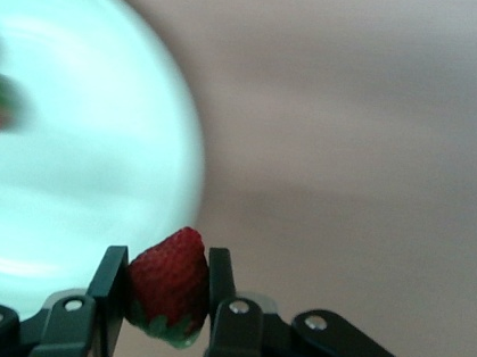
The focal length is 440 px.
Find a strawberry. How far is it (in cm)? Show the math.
Position in the image: (166, 302)
Opposite edges: (166, 340), (170, 236)
Span in the image = √((170 - 166)² + (340 - 236)²) = 104 px
True span ≈ 3.2 cm
Depth = focal length · true span / span in the image = 440 · 3.2 / 104 = 13.5 cm
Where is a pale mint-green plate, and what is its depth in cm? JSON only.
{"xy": [2, 217], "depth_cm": 25.4}
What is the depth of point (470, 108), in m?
0.230
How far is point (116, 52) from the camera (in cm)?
22.1
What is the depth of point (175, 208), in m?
0.237
